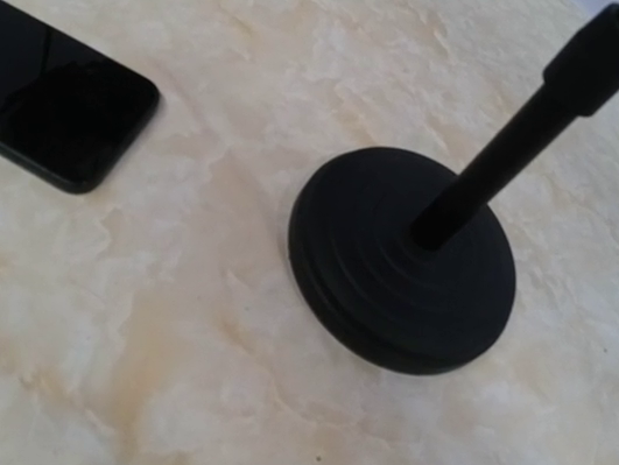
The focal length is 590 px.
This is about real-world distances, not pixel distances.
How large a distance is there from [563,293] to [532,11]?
0.27 m

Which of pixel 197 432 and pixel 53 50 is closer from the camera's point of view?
pixel 197 432

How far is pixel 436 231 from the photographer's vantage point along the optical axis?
0.805ft

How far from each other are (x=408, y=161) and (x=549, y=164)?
12.3 centimetres

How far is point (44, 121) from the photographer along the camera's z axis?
23.7cm

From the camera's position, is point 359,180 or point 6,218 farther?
point 359,180

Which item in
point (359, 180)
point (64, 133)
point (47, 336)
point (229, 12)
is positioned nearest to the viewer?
point (47, 336)

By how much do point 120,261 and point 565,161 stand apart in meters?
0.28

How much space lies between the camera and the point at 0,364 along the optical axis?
0.622ft

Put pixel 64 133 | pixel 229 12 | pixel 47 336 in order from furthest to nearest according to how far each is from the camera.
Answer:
1. pixel 229 12
2. pixel 64 133
3. pixel 47 336

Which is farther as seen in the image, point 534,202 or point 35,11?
point 534,202

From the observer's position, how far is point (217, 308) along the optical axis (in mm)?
231

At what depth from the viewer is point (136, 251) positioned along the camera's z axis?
0.757 ft

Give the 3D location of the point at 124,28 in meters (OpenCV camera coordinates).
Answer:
(-0.095, -0.105, 0.289)

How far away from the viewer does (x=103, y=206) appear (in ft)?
0.77

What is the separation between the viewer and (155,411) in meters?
0.20

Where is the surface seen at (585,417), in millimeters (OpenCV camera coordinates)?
(135, 90, 270)

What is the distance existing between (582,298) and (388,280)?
13.4cm

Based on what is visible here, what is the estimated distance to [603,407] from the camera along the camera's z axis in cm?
27.7

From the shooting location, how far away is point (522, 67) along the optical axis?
1.328 feet

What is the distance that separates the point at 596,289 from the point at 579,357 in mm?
48

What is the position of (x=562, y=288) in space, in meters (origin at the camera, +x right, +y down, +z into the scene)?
(0.136, 0.030, 0.307)

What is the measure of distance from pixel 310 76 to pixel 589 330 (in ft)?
0.67
